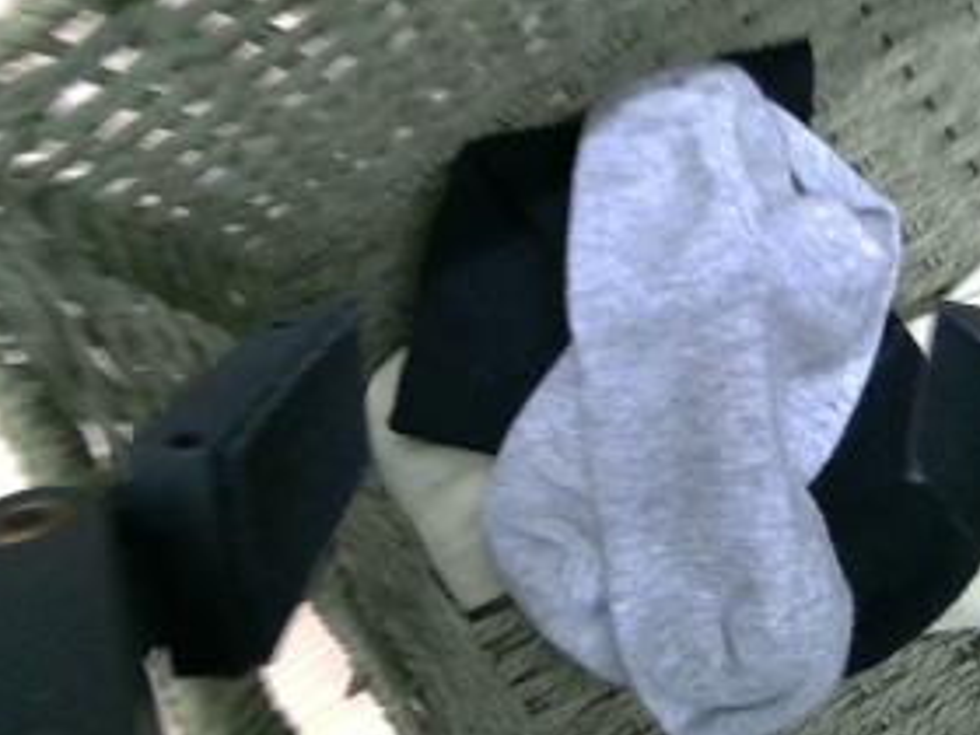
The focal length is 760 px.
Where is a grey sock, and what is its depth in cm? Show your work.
Location: (673, 435)
Endpoints: (650, 706), (730, 67)
Span in the image = sqrt((730 - 650)**2 + (706 - 67)**2) = 644 px
Real span ~ 14.1 cm
Depth = focal length * real span / span in the image = 760 * 14.1 / 644 = 16.6 cm
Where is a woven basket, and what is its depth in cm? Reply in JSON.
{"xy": [155, 169], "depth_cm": 14.8}
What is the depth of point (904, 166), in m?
0.208
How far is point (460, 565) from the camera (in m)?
0.198
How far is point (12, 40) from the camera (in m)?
0.107
